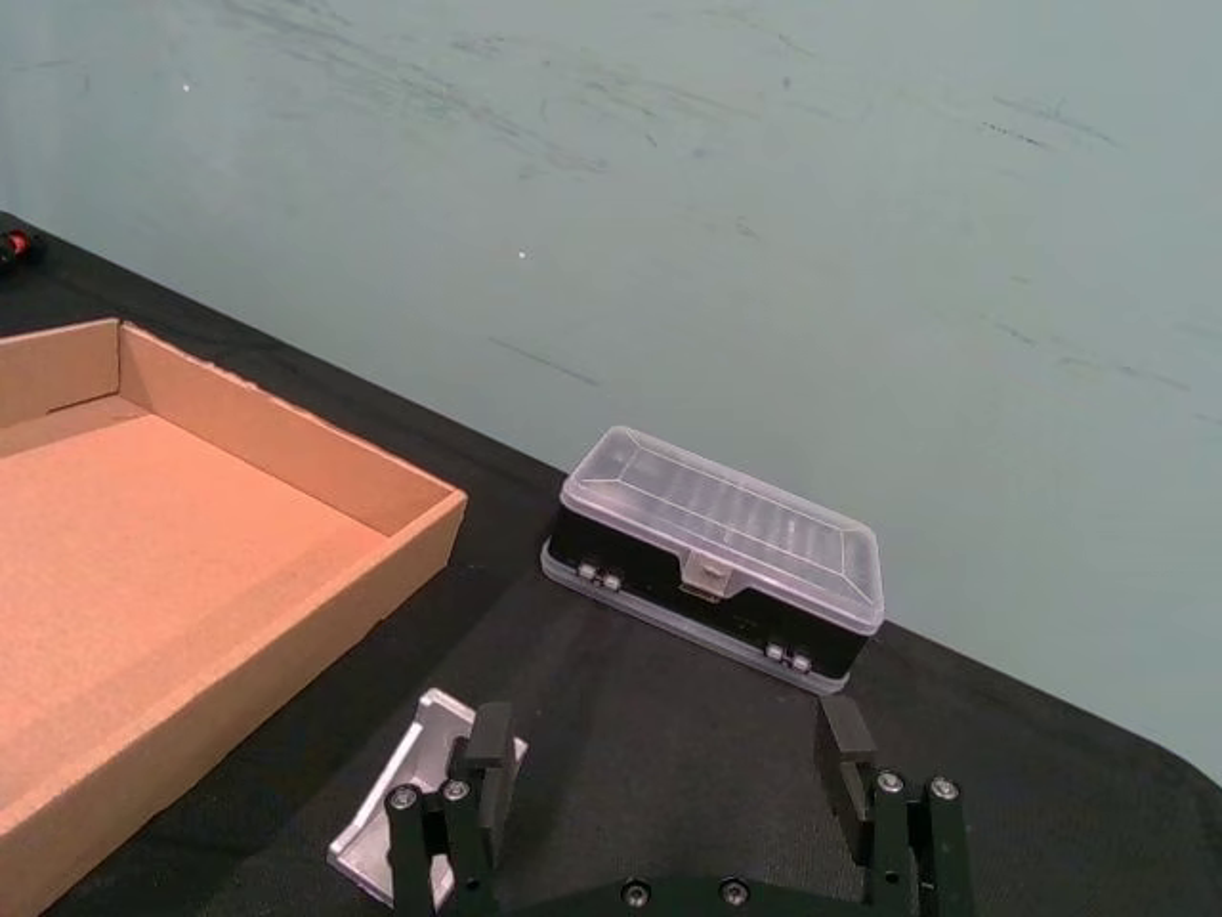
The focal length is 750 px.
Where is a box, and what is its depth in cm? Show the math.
Location: (676, 539)
Opposite edges: (562, 491), (879, 625)
Size in the image = √((879 − 562)² + (625 − 491)²) = 344 px
True size ≈ 15.0 cm
Distance = focal length × true size ÷ size in the image = 750 × 15.0 ÷ 344 = 32.7 cm
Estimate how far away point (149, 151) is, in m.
0.819
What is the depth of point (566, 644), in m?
0.324
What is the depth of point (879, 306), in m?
0.619
